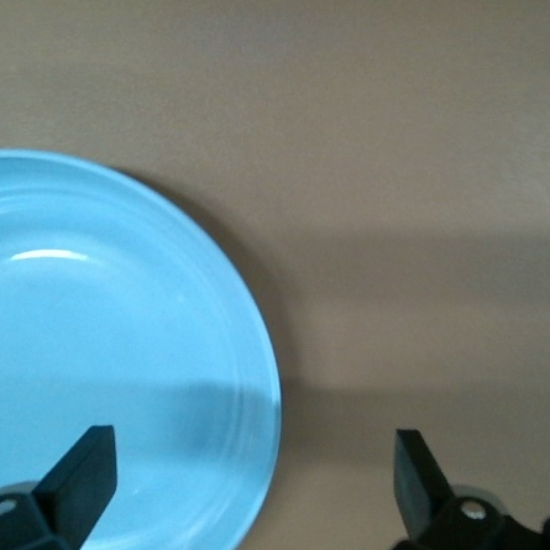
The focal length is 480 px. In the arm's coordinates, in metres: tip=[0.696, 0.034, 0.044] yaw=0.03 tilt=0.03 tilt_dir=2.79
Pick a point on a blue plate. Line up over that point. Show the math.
Blue plate: pixel (63, 304)
Going straight down, the gripper lands at: (266, 405)
Offset right in the image ≈ -0.085 m
Offset up in the image ≈ 0.041 m
Image right, in the arm's axes = (cos(yaw), sin(yaw)) = (cos(0.03), sin(0.03)) = (1.000, 0.030)
Image up, in the arm's axes = (-sin(yaw), cos(yaw)) = (-0.030, 1.000)
Move = offset right × image right + offset up × image up = -0.085 × (1.000, 0.030) + 0.041 × (-0.030, 1.000) = (-0.086, 0.038) m
Goal = tip + move = (0.696, 0.034) + (-0.086, 0.038) = (0.610, 0.072) m
Length of the move = √((-0.086)² + 0.038²) = 0.094 m
Lined up before the move (within 0.02 m)? 0.094 ≥ 0.02, so no
